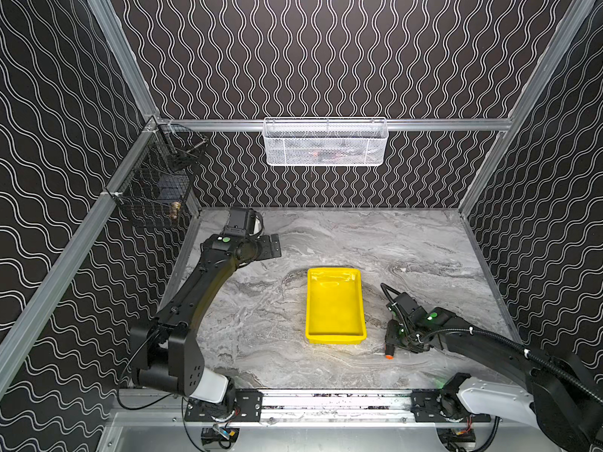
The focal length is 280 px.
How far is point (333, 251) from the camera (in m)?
1.104
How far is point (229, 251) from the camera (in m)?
0.575
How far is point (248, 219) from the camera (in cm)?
67.0
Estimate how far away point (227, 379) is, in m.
0.670
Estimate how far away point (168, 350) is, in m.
0.420
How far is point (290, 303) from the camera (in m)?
0.958
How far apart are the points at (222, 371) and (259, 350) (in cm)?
11.8
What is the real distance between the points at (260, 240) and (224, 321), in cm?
33.6
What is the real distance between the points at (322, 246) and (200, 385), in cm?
66.4
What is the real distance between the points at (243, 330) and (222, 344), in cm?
7.2
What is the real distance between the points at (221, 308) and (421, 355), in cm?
65.4
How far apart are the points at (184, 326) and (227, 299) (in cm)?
53.9
